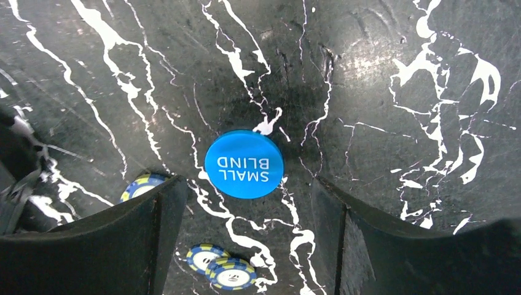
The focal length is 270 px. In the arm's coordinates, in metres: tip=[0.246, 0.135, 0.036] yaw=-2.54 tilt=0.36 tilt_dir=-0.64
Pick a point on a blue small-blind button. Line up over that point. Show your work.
Blue small-blind button: at (243, 160)
Spot straight below the gripper: (251, 163)
Error right in the picture ≈ -0.005 m
Error up in the picture ≈ 0.002 m
Picture right, in the arm's axes = (cos(yaw), sin(yaw)) = (cos(-2.54), sin(-2.54)) = (-0.824, -0.566)
Picture up, in the arm's axes = (-sin(yaw), cos(yaw)) = (0.566, -0.824)
Move = error right · picture right + error up · picture up = -0.005 · (-0.824, -0.566) + 0.002 · (0.566, -0.824) = (0.005, 0.001) m
Target = tip + move = (0.246, 0.135) + (0.005, 0.001) = (0.251, 0.136) m
Distance to move = √(0.005² + 0.001²) = 0.005 m
Lined up already (within 0.02 m)? 0.005 < 0.02, so yes
